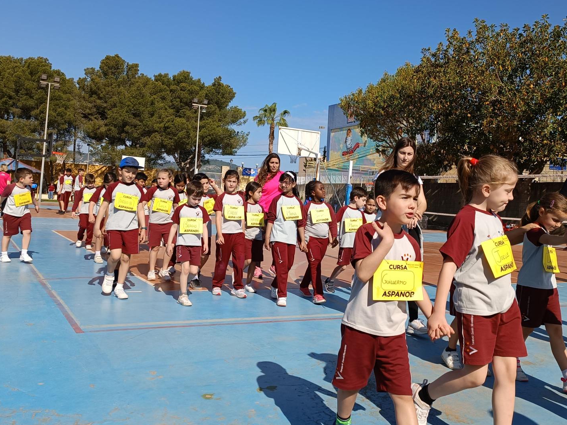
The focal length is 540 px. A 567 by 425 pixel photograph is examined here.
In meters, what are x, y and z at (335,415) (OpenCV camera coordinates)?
(0.34, 1.32, 3.55)

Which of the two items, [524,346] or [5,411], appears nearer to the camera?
[524,346]

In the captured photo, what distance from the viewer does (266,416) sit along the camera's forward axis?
3.42 meters

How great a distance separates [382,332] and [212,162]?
48.8 metres

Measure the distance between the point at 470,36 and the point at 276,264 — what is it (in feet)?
65.2

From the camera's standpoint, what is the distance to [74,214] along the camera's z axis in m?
18.6

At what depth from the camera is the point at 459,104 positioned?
22.9 metres

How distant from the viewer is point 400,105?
2570 cm

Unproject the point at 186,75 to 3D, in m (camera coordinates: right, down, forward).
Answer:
(-8.92, -12.75, 49.85)

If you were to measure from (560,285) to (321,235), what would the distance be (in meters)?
4.93

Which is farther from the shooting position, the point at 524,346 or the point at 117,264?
the point at 117,264

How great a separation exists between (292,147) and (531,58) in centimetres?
1445

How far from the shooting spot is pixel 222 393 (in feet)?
12.4

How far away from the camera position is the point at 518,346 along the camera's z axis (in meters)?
2.91

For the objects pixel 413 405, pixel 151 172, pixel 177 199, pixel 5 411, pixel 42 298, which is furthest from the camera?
pixel 151 172

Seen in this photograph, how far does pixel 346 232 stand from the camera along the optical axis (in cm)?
726

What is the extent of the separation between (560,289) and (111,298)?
7088 mm

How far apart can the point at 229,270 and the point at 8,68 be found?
41.6 metres

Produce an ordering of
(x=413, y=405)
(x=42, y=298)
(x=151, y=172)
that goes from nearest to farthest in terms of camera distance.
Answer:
(x=413, y=405), (x=42, y=298), (x=151, y=172)

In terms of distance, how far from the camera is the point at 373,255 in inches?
107

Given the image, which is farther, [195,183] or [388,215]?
[195,183]

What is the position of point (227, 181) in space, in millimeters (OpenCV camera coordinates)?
(-787, -451, 7711)

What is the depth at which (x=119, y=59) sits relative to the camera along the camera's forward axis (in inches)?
1879
